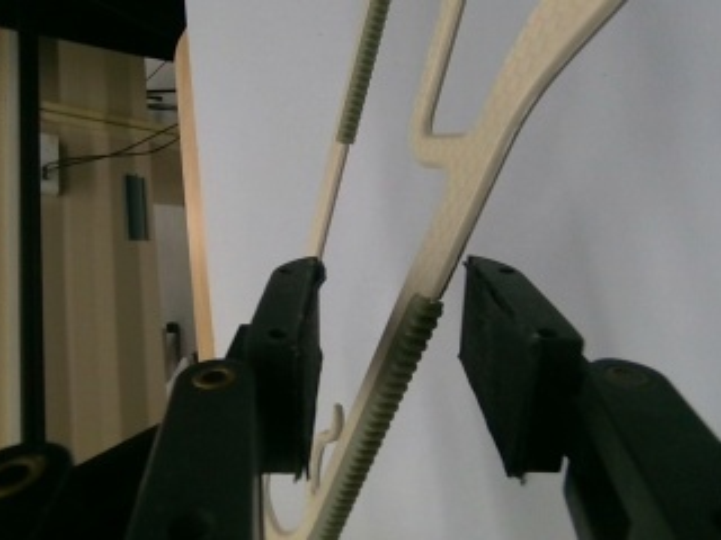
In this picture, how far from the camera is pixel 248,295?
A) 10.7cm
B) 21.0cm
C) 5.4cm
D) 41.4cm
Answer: D)
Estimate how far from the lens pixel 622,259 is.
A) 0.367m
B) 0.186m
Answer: B)
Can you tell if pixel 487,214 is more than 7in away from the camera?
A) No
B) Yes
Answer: B)
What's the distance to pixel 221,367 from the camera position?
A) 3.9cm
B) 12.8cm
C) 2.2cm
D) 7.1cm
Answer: D)
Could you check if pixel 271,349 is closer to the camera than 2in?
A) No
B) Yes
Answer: A)
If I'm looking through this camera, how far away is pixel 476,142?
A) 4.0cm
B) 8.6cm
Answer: B)
